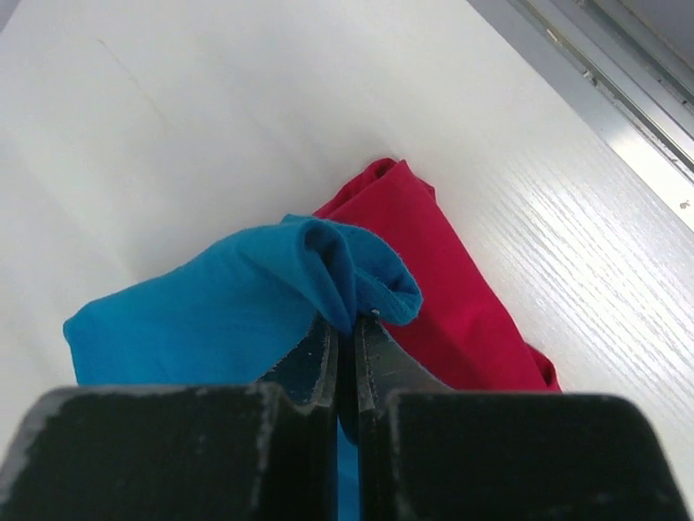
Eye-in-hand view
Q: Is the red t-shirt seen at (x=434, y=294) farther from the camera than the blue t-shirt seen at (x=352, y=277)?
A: Yes
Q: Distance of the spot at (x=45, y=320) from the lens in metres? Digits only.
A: 0.429
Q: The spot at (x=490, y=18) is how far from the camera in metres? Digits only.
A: 0.292
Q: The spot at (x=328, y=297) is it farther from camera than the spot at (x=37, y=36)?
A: No
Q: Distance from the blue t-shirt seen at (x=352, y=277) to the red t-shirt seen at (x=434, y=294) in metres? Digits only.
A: 0.160
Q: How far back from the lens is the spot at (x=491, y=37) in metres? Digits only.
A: 0.283
